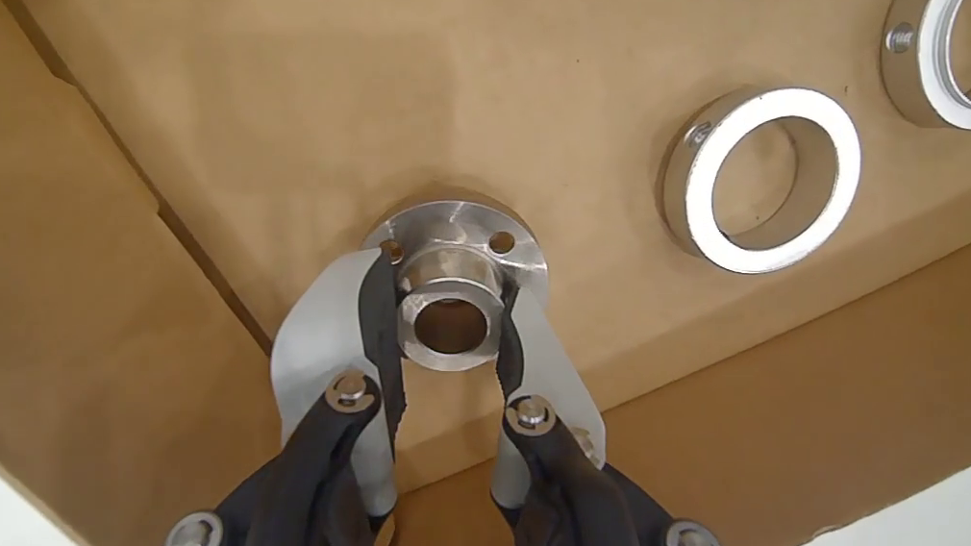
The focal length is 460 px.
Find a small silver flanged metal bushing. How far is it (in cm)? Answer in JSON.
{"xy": [822, 134], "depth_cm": 11.7}
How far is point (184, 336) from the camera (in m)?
0.121
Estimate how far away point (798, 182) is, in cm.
13.2
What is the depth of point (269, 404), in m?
0.139
